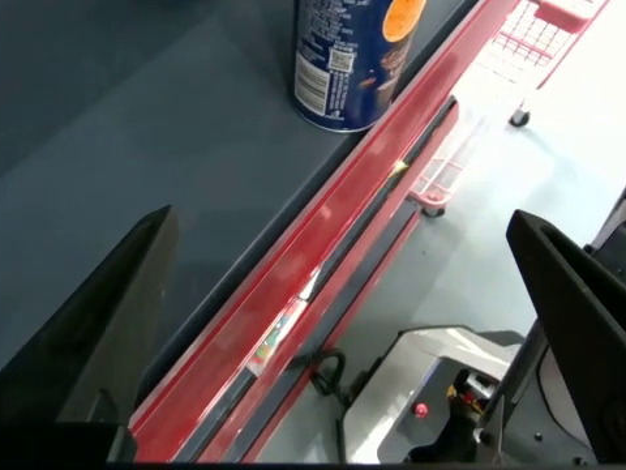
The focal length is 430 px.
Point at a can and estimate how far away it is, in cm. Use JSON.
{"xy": [354, 31], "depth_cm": 20.0}
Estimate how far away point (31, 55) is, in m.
0.278
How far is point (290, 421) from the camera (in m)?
1.052
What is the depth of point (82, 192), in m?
0.240
